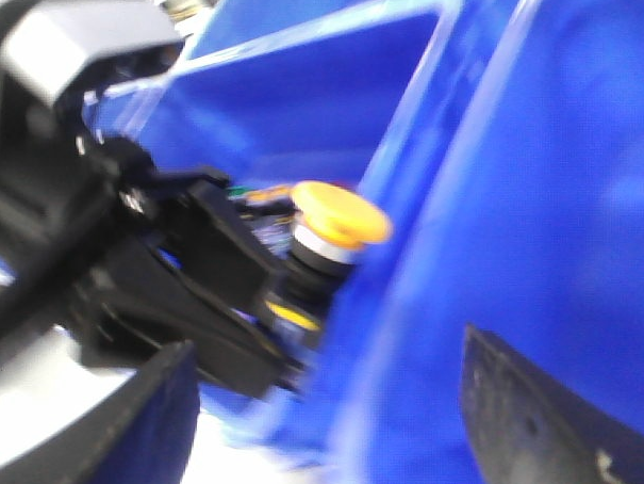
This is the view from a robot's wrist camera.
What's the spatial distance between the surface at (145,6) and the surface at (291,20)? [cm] Around 59.4 centimeters.
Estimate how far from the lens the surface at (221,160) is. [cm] Around 69.9 centimeters.
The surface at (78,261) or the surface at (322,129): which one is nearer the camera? The surface at (78,261).
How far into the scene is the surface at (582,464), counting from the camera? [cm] Around 6.8 centimeters.
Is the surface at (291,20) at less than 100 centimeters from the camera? Yes.
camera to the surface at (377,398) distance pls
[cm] Around 21.2 centimeters.
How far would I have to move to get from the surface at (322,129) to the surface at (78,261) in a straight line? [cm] Around 42.1 centimeters.
